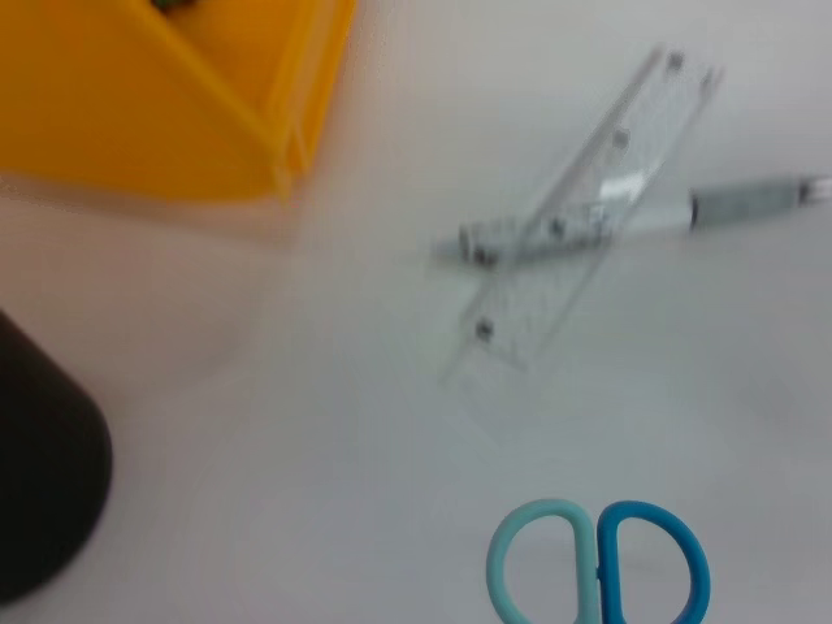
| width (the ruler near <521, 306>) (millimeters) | 30 |
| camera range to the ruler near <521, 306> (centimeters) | 28 |
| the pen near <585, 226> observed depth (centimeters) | 30 |
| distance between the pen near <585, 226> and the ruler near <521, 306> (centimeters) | 4 |
